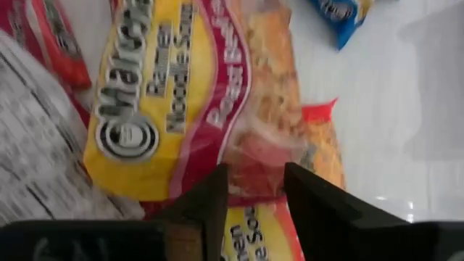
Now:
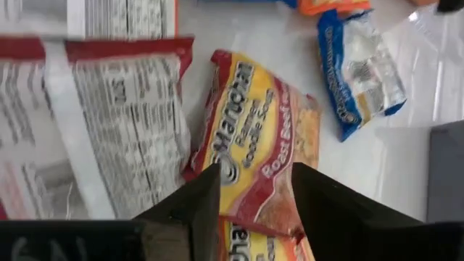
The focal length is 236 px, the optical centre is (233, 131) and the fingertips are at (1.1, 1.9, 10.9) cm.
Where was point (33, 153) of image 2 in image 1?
out of view
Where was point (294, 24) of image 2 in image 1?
out of view
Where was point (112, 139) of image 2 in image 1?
out of view
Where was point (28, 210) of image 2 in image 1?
out of view
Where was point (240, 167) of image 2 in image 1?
[159, 127]
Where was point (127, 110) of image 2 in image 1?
out of view
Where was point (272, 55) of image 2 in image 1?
out of view
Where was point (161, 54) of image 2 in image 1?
out of view
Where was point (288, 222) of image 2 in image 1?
[269, 180]
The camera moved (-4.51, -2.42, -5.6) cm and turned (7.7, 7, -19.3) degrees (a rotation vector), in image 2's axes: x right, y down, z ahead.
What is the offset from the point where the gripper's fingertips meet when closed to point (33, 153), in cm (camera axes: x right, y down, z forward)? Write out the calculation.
In image 1: out of view, so can't triangulate
Estimated depth ~ 10.1 cm
Right of the camera ~ -8.7 cm
Down from the camera ~ 1.0 cm
From the fingertips = (right, down, depth) - fingertips = (-8.7, 1.0, 10.1) - (1.1, 1.9, 10.9) = (-9.8, -0.9, -0.8) cm
Would closing now pinch that exact spot? no
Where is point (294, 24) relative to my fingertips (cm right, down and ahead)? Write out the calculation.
In image 1: out of view, so can't triangulate
Estimated depth ~ 25.1 cm
Right of the camera ~ 6.6 cm
Down from the camera ~ -11.5 cm
From the fingertips = (right, down, depth) - fingertips = (6.6, -11.5, 25.1) - (1.1, 1.9, 10.9) = (5.5, -13.4, 14.2) cm
Would closing now pinch that exact spot? no
